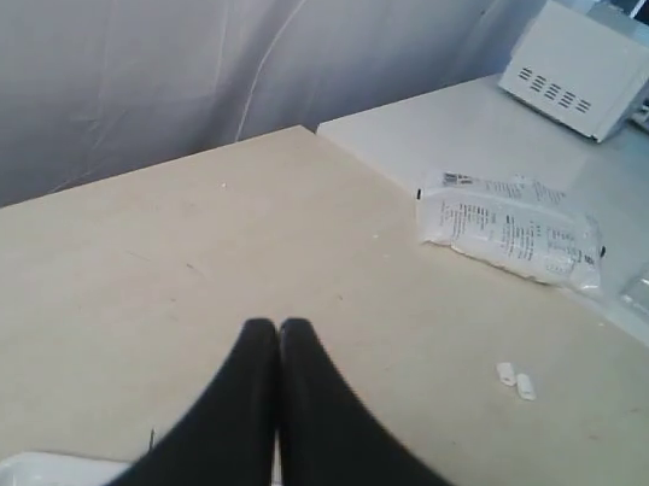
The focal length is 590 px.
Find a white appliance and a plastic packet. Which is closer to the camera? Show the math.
White appliance: at (583, 66), depth ~ 142.3 cm
Plastic packet: at (510, 230), depth ~ 86.9 cm
Depths: 86.9 < 142.3
Closer: plastic packet
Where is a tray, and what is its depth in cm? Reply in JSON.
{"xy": [23, 484], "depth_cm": 42.9}
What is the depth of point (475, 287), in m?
0.825
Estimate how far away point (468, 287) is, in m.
0.817
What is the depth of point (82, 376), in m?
0.515
